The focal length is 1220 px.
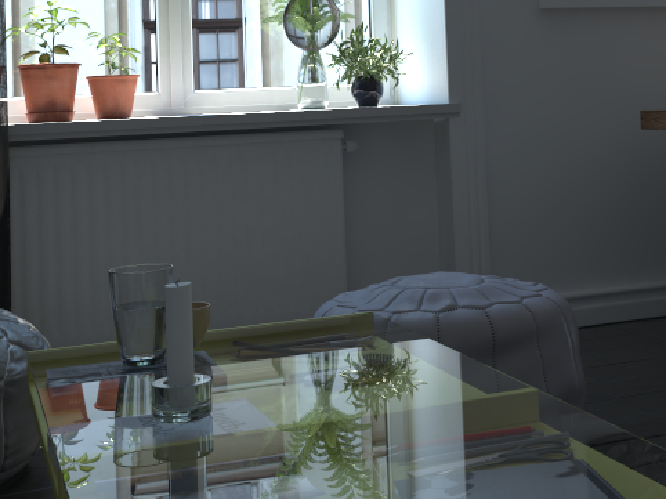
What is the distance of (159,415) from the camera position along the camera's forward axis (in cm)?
161

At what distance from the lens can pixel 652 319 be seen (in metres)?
4.18

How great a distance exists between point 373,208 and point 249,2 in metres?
0.86

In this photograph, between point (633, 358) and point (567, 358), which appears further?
point (633, 358)

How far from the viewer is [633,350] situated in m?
3.72

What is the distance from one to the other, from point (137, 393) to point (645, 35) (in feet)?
16.9

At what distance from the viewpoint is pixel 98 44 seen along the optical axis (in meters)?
3.84

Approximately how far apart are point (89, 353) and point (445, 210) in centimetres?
456

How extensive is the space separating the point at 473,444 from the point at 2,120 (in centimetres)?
534

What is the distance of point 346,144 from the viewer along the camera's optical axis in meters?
3.90

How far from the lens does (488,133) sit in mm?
3985

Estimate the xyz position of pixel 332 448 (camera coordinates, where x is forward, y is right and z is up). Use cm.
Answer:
(858, 1, -130)

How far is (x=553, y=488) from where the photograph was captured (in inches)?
327

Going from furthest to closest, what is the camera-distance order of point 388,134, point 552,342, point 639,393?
point 388,134 → point 639,393 → point 552,342

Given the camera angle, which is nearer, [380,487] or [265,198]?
[265,198]

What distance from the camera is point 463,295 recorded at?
8.58ft

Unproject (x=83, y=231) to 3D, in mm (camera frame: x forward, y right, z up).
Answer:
(3681, -716, 61)

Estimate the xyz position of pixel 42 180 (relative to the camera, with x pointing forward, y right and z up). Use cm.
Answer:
(363, -83, 21)

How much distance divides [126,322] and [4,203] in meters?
1.62

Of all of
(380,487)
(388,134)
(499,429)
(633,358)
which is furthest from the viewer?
(380,487)

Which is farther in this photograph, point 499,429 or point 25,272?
point 499,429

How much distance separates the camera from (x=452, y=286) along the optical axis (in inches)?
106

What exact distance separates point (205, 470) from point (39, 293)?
5.47 m
